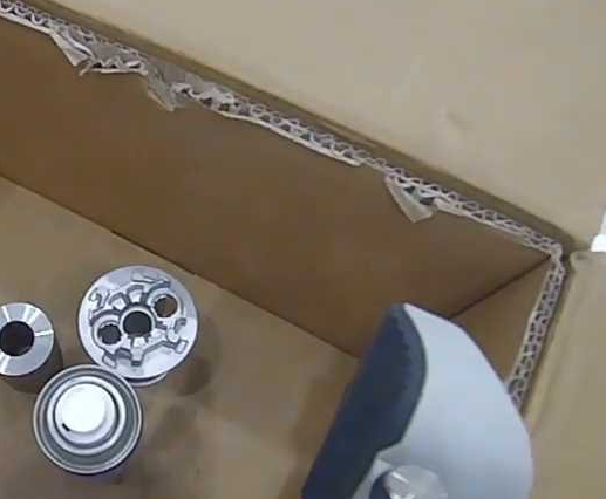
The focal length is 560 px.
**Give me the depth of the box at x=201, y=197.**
approx. 269 mm

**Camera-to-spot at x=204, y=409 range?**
approx. 313 mm

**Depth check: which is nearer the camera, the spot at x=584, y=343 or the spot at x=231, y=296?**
the spot at x=584, y=343

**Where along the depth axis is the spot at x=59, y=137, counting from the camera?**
approx. 270 mm

